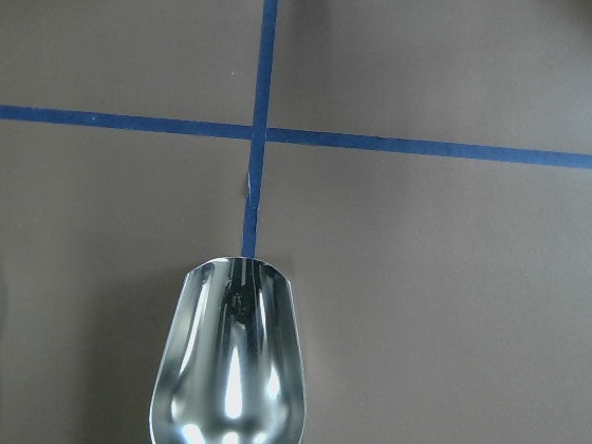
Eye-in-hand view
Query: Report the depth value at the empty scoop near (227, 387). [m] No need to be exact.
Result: The camera sees the empty scoop near (227, 387) at a depth of 0.32 metres.
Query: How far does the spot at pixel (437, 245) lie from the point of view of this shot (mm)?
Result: The distance from the camera to the spot at pixel (437, 245) is 352 millimetres.
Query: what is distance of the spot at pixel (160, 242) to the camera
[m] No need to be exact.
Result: From the viewpoint of this photo, the spot at pixel (160, 242) is 0.35 metres away.
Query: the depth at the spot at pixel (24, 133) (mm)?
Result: The estimated depth of the spot at pixel (24, 133) from the camera is 350 millimetres.
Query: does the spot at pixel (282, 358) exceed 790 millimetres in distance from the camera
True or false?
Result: False
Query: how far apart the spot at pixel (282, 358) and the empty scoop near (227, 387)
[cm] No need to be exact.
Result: The segment joining the spot at pixel (282, 358) and the empty scoop near (227, 387) has a length of 4 centimetres.
